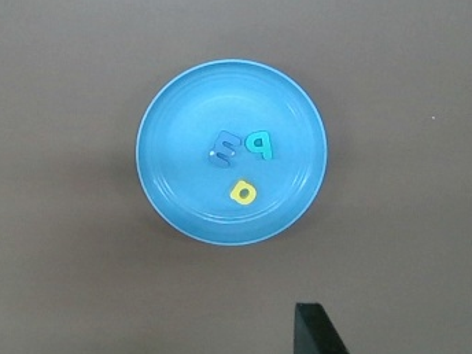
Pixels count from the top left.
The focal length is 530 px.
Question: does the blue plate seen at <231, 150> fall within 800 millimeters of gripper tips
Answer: yes

